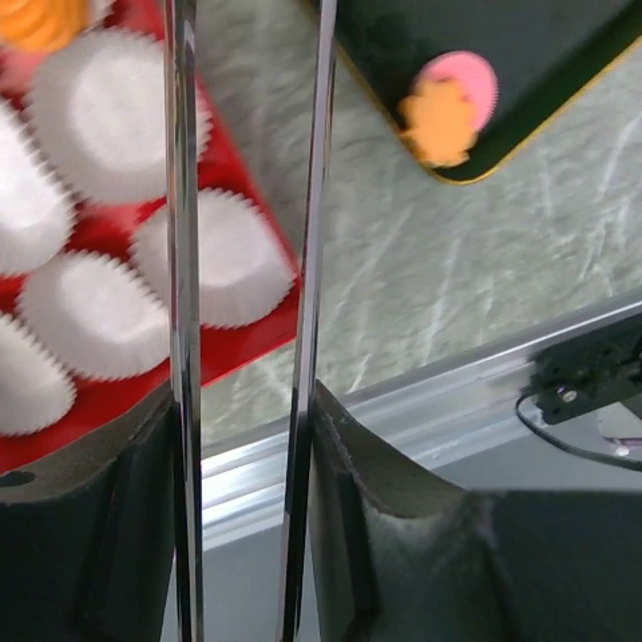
How far forward of the tool tip is the orange scalloped cookie at pixel (x=438, y=113), along the tool axis? Reply in plain English. The approach-axis offset between the TCP and the orange scalloped cookie at pixel (x=438, y=113) is 15.9 cm.
How far forward of the tool tip is the dark tray at pixel (x=547, y=47), along the tool axis? Reply in plain English. The approach-axis offset between the TCP and the dark tray at pixel (x=547, y=47) is 20.3 cm.
How far forward of the tool tip is the pink round cookie at pixel (x=464, y=66), along the tool axis? Reply in plain English. The approach-axis offset between the TCP and the pink round cookie at pixel (x=464, y=66) is 18.4 cm.
How far laterally do the gripper fingers have to travel to be aligned with the orange scalloped cookie at pixel (x=438, y=113)? Reply in plain English. The sideways correction needed to align the end effector with the orange scalloped cookie at pixel (x=438, y=113) is 8.6 cm right.
Is the dark tray at pixel (x=547, y=47) sitting left or right of the fingertips? Reply in plain English. In the photo, the dark tray at pixel (x=547, y=47) is found to the right of the gripper.
teleop check: sideways distance from claw to the pink round cookie at pixel (x=464, y=66)? Reply in plain English. The TCP must translate sideways to align with the pink round cookie at pixel (x=464, y=66), by 10.2 cm right.
